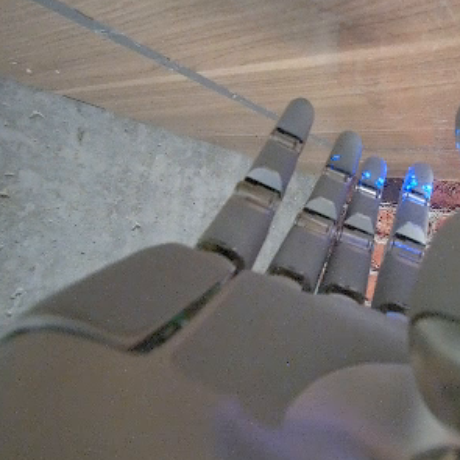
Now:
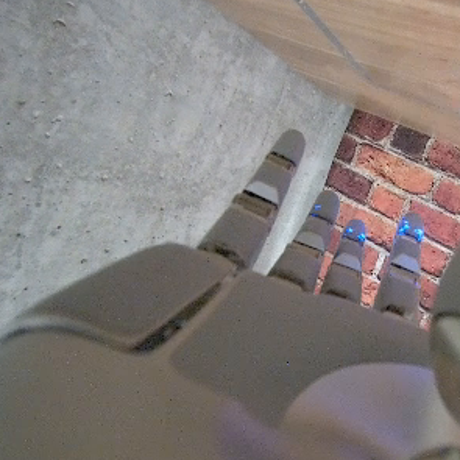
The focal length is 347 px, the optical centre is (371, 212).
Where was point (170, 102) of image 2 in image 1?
[139, 234]
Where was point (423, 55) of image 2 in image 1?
[370, 106]
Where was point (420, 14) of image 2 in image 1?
[349, 68]
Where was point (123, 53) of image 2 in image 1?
[78, 203]
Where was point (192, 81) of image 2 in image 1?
[158, 206]
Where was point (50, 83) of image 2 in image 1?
[2, 259]
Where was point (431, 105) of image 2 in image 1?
[400, 150]
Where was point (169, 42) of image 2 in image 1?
[124, 177]
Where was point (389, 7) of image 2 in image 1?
[317, 71]
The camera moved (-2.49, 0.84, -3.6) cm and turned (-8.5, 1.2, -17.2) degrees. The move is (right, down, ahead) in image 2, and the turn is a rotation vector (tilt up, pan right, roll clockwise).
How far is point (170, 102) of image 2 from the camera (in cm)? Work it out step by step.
Match in image 1: (139, 234)
Lens distortion: small, but non-square pixels can throw off triangulation
Depth by eye ≈ 51.2 cm
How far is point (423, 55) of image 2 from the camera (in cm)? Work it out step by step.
Match in image 1: (370, 106)
Lens distortion: small, but non-square pixels can throw off triangulation
Depth by eye ≈ 35.8 cm
